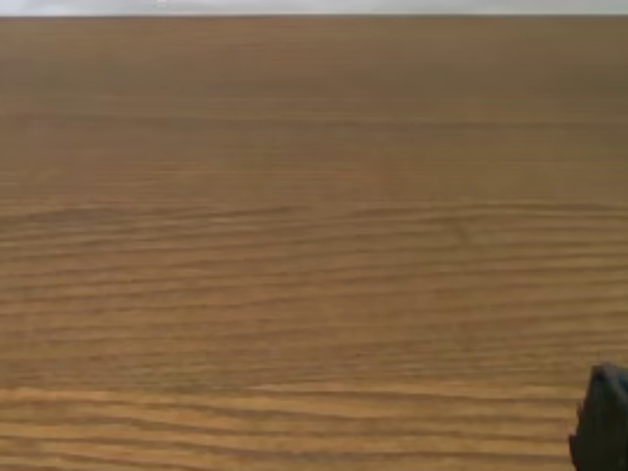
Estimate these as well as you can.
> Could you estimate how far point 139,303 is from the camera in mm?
Depth: 347 millimetres.
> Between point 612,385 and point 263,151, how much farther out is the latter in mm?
Close to 359 millimetres.
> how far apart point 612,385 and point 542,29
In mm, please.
approx 579 millimetres
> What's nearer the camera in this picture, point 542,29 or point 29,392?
I'd say point 29,392.
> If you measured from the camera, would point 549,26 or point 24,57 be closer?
Point 24,57 is the nearer one.
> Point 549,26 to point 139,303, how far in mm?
~436 millimetres
